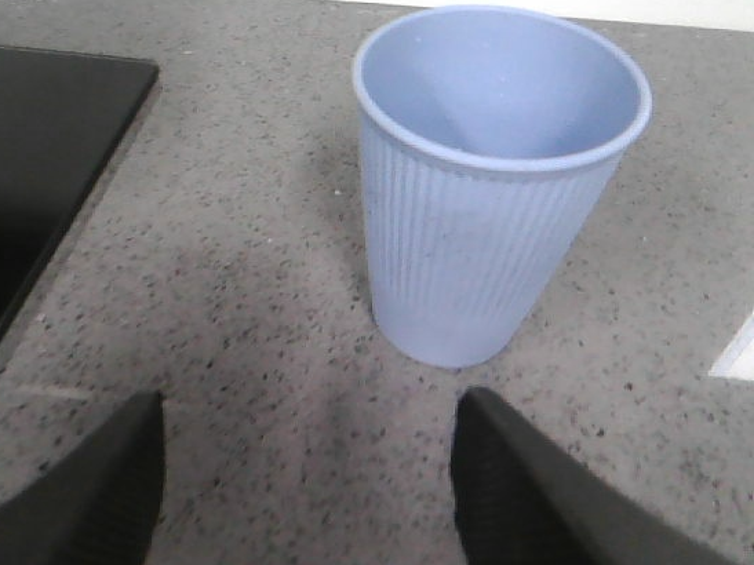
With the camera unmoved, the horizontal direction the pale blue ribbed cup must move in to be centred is left.
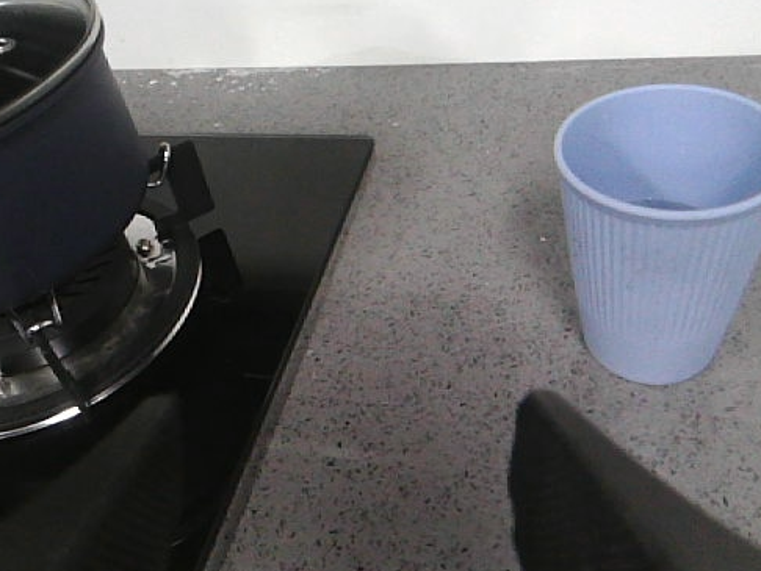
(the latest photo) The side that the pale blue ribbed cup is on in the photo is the right.
